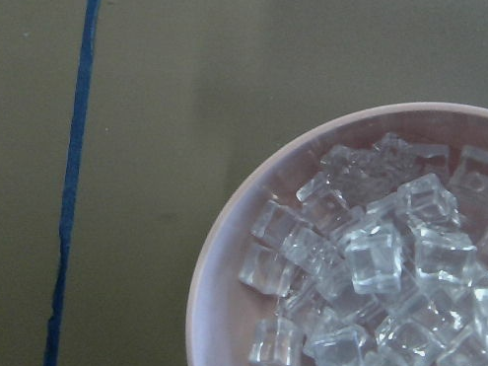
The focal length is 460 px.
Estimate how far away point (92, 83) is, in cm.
30.5
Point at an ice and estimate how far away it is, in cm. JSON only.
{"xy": [277, 346], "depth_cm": 24.3}
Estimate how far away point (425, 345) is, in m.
0.225
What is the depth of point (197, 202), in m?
0.300
